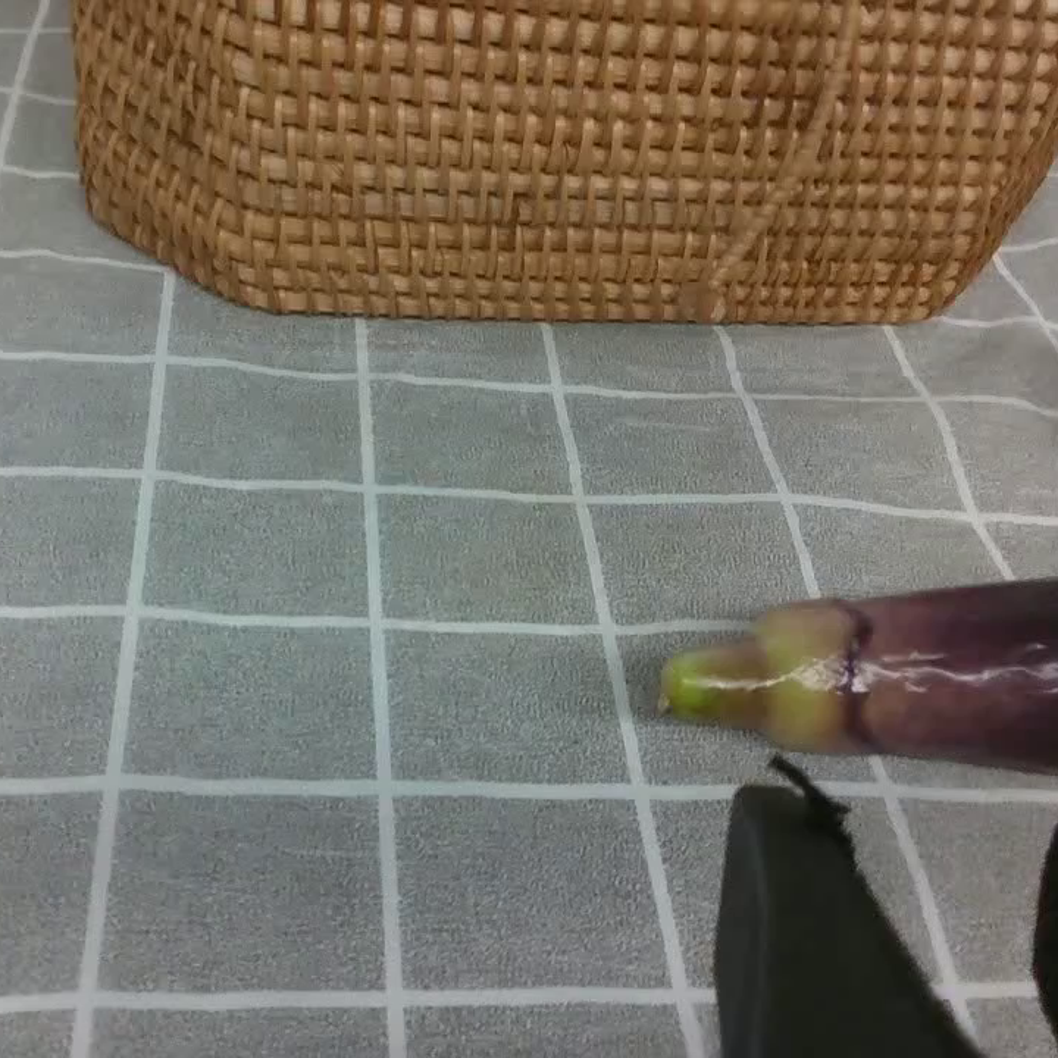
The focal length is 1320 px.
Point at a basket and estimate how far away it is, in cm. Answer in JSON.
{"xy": [490, 159], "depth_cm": 30.7}
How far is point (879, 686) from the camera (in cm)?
22.7
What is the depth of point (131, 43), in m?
0.300
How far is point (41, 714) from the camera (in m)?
0.237
